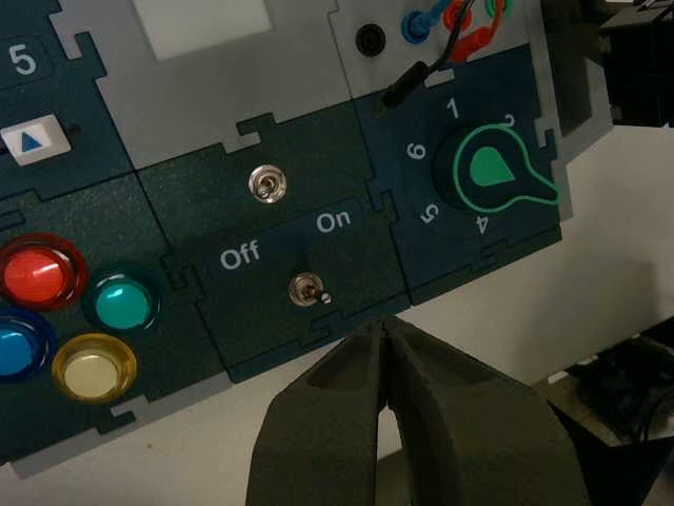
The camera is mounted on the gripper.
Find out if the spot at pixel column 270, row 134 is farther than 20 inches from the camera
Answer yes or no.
No
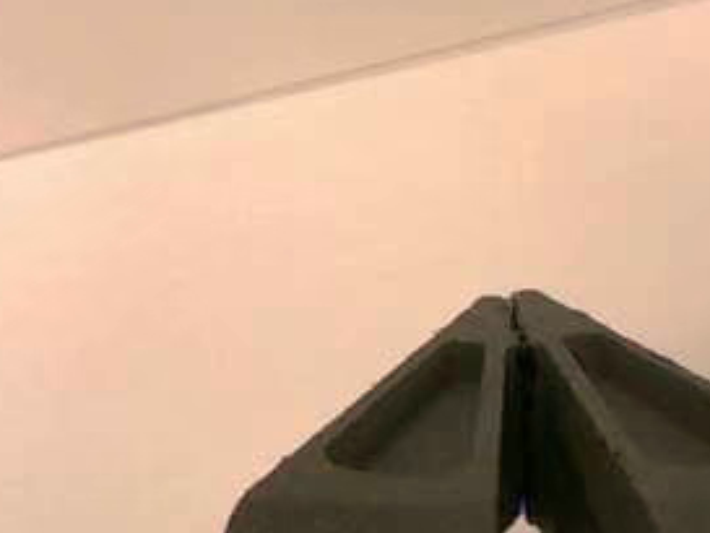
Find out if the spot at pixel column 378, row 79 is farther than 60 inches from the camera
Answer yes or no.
No
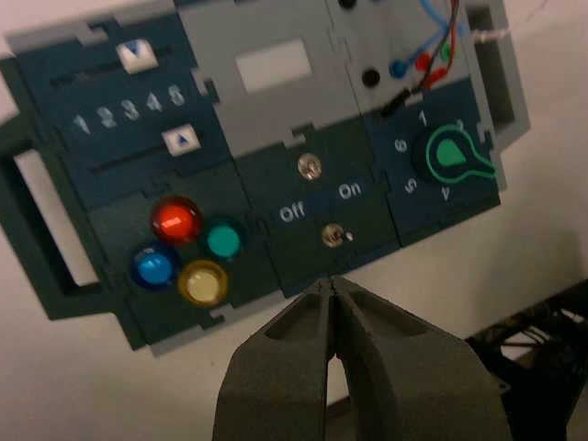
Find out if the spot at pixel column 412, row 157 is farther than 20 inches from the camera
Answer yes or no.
No
